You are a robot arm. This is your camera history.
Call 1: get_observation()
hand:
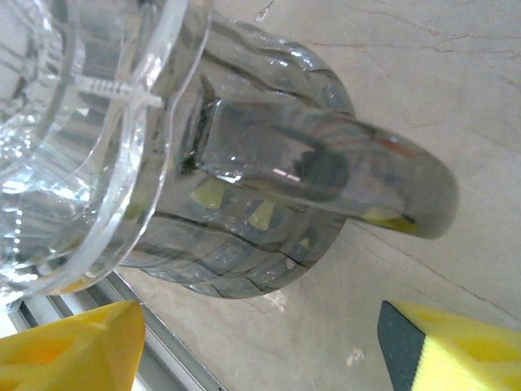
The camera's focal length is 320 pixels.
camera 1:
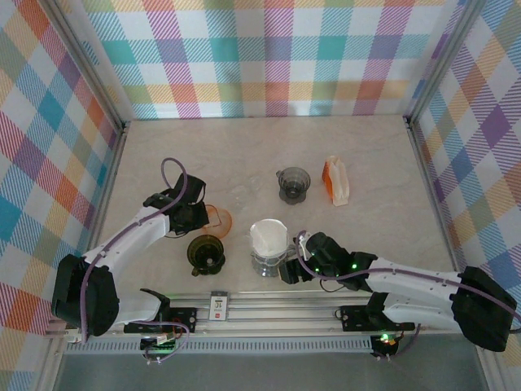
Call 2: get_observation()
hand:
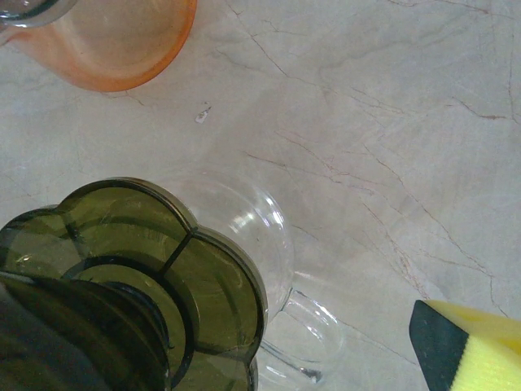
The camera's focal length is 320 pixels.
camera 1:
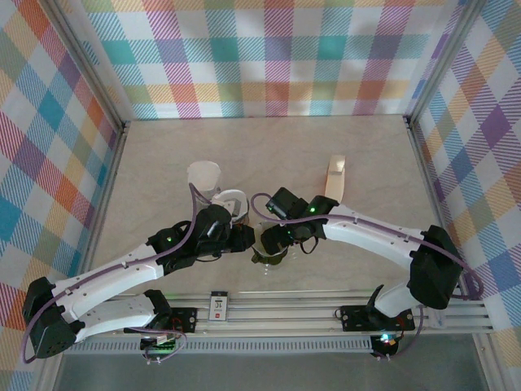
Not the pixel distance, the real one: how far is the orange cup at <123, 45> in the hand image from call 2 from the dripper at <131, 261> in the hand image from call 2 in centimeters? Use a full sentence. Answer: The distance of the orange cup at <123, 45> in the hand image from call 2 from the dripper at <131, 261> in the hand image from call 2 is about 14.7 cm.
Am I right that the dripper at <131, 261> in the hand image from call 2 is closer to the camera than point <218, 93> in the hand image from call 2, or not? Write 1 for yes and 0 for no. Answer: 1
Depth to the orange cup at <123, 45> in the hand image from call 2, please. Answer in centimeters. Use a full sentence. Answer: The z-distance from the camera to the orange cup at <123, 45> in the hand image from call 2 is 18.7 cm.
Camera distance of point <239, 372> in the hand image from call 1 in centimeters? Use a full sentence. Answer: From where the picture was taken, point <239, 372> in the hand image from call 1 is about 14.2 cm away.
